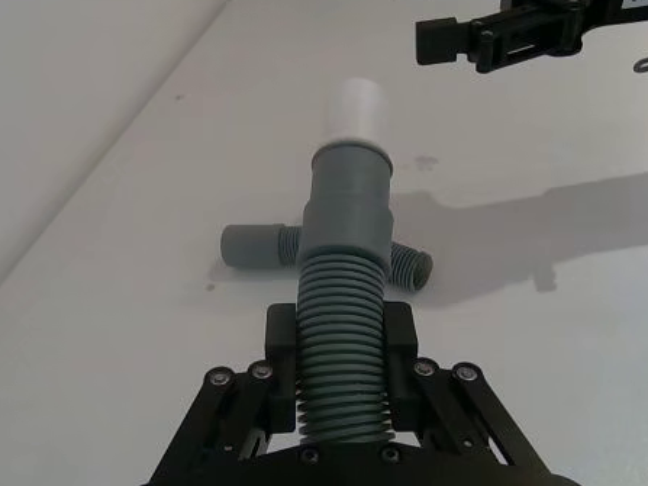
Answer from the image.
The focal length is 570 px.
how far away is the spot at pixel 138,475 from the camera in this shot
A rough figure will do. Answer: It's 307 millimetres away.
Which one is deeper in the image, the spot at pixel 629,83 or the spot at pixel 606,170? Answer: That would be the spot at pixel 629,83.
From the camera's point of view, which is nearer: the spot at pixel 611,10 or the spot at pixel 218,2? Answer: The spot at pixel 611,10.
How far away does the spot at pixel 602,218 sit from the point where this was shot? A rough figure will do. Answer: It's roughly 383 millimetres from the lens.
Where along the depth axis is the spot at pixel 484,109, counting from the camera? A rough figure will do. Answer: I'd estimate 496 millimetres.
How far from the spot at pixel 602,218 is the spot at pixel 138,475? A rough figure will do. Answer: Around 331 millimetres, point to point.
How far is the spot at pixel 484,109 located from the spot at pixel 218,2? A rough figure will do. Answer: Approximately 440 millimetres.
